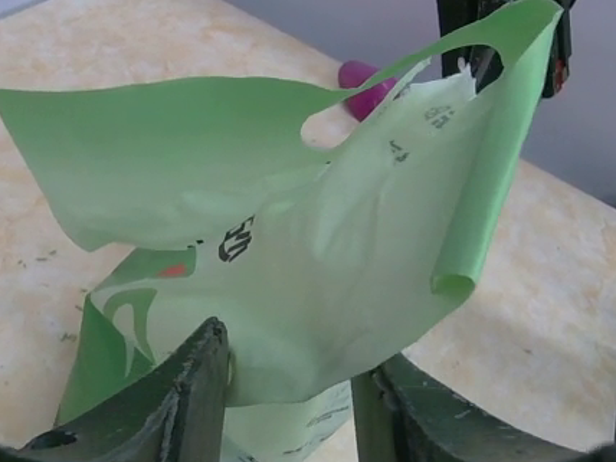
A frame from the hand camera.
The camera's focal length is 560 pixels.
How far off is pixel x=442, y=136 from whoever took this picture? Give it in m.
Somewhere near 0.119 metres.

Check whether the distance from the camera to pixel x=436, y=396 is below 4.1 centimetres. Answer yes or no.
no

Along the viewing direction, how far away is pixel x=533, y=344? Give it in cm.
Its depth is about 49.5 centimetres.

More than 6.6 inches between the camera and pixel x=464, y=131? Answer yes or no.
no

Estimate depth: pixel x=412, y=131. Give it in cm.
I'd estimate 12.9 centimetres.

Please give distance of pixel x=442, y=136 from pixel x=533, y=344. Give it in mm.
Looks like 430 millimetres.

